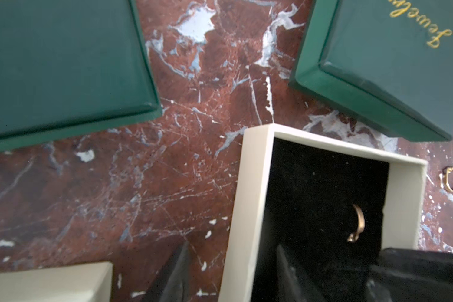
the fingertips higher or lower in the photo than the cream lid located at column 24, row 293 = higher
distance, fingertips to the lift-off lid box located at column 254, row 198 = 3.4 cm
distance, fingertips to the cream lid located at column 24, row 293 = 7.8 cm
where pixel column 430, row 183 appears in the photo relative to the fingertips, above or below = above
